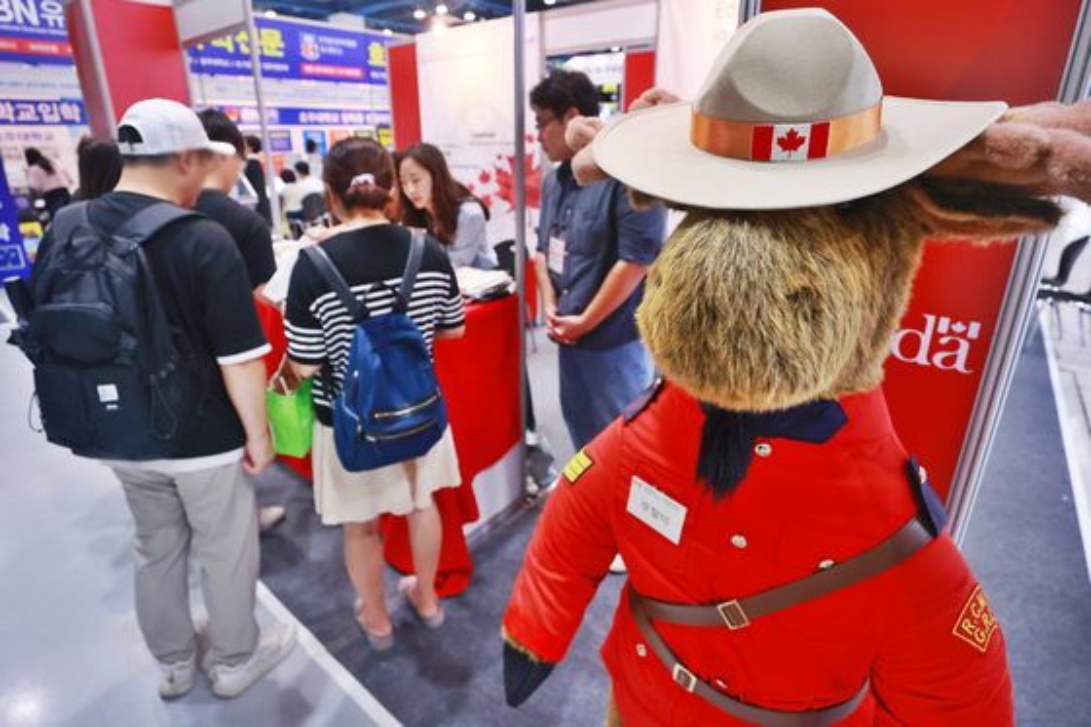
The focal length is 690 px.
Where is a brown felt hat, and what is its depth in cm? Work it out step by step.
Pixel: (786, 125)
Endpoints: (595, 145), (1000, 102)
Span in the image = sqrt((1000 - 595)**2 + (145 - 102)**2) = 407 px
Real span ~ 39.8 cm
Distance = focal length * real span / span in the image = 690 * 39.8 / 407 = 67.5 cm
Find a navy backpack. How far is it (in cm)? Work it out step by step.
Pixel: (384, 377)
Endpoints: (390, 462), (412, 230)
Span in the image = sqrt((412 - 390)**2 + (462 - 230)**2) = 233 px
Real span ~ 46.1 cm
Distance = focal length * real span / span in the image = 690 * 46.1 / 233 = 136.5 cm
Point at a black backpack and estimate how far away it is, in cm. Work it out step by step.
Pixel: (108, 342)
Endpoints: (76, 205), (133, 459)
Span in the image = sqrt((133 - 76)**2 + (459 - 205)**2) = 260 px
Real span ~ 45.2 cm
Distance = focal length * real span / span in the image = 690 * 45.2 / 260 = 120.0 cm
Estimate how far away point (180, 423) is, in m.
1.266
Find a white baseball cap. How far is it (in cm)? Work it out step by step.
Pixel: (164, 131)
Endpoints: (117, 125), (236, 151)
Span in the image = sqrt((236 - 117)**2 + (151 - 125)**2) = 122 px
Real span ~ 21.1 cm
Distance = focal length * real span / span in the image = 690 * 21.1 / 122 = 119.3 cm
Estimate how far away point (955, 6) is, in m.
1.079
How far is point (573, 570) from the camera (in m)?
0.936
